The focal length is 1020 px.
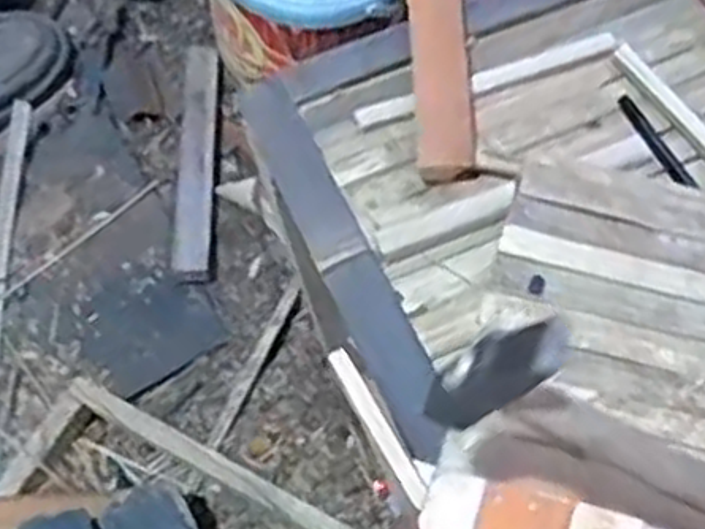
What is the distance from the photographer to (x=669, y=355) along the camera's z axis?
429mm

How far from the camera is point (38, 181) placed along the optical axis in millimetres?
962

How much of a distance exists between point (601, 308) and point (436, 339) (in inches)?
3.54

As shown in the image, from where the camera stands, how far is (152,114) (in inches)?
40.16

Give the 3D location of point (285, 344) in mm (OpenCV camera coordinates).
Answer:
(-53, 71, 879)

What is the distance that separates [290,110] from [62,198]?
440 millimetres

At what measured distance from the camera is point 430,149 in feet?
1.77

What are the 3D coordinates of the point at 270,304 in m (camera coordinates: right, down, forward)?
(-0.068, 0.038, 0.901)

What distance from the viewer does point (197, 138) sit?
955 millimetres

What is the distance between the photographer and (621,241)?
0.46 m

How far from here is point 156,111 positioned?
1.02 m

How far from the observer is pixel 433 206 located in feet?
1.75

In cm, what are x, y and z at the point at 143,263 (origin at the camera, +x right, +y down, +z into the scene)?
(-17.8, 0.4, 92.3)

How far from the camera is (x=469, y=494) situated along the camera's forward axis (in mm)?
404

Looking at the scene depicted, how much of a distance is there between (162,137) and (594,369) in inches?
25.74

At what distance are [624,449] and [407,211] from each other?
0.833ft
